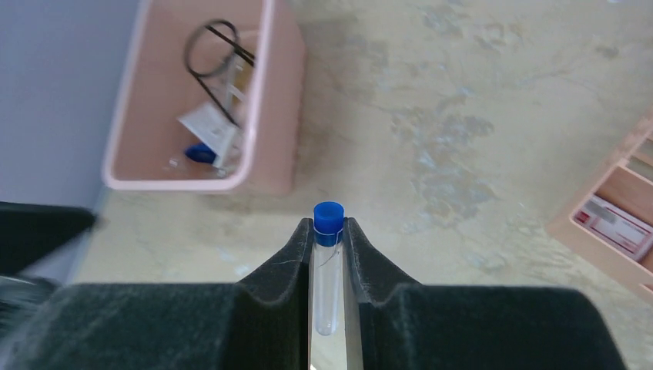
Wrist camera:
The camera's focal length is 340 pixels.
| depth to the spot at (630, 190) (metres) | 0.299 |
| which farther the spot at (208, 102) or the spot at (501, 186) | spot at (208, 102) |
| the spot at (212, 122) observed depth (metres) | 0.500 |
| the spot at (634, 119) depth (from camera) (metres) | 0.359 |
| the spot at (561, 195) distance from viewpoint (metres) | 0.367 |
